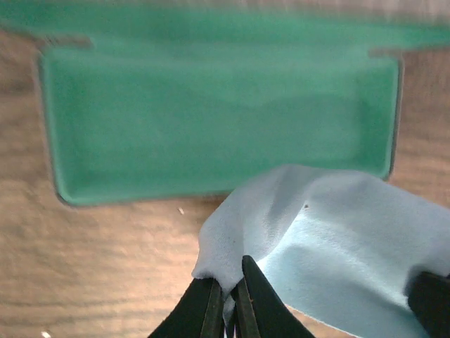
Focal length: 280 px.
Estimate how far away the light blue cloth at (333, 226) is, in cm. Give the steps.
Physical size ≈ 6.3 cm
Endpoints: (304, 313), (352, 171)
Size in the image = sqrt((352 - 304)^2 + (313 - 171)^2) = 150 px
Depth = focal length * physical size / size in the image = 280 * 6.3 / 150 = 11.8 cm
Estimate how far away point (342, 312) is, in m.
0.111
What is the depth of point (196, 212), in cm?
14.3
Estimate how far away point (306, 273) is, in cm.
11.8
